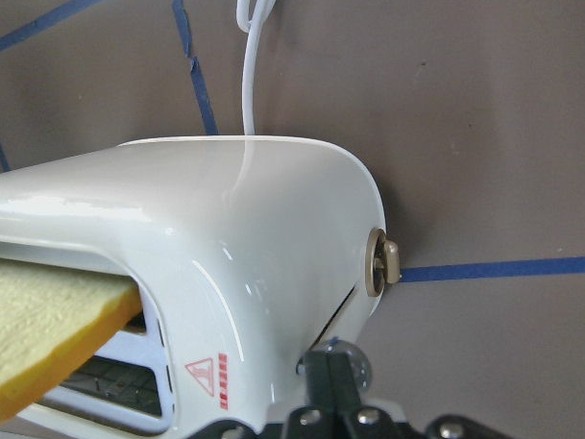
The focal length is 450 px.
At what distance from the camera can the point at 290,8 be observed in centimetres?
27.5

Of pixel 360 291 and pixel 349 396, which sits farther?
pixel 360 291

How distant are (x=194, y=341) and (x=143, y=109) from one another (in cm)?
23.3

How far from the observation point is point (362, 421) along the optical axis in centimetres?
11.1

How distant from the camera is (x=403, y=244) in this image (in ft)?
0.96

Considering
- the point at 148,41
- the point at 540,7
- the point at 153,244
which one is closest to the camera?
the point at 153,244

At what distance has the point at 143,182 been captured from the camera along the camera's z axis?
196 millimetres

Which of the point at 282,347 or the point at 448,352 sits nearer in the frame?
the point at 282,347

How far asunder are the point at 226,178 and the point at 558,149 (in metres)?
0.18

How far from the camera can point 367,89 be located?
0.27 meters

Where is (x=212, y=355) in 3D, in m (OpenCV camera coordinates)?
(-0.029, 0.050, 0.163)

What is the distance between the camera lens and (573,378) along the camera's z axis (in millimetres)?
273

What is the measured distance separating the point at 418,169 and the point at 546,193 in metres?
0.07

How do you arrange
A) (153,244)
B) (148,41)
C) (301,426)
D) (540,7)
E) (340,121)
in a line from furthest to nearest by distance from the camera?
(148,41), (340,121), (540,7), (153,244), (301,426)

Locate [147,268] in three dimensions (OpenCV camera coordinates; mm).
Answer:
(-53, 18, 163)

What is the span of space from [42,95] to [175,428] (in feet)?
1.05

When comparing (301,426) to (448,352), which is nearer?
(301,426)

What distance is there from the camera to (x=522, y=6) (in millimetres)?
228

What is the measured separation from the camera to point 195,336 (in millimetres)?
164

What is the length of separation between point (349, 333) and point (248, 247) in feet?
0.28

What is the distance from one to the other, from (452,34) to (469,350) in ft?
0.65

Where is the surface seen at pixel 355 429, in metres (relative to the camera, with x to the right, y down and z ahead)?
(0.015, 0.051, 0.108)

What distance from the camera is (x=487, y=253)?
272mm
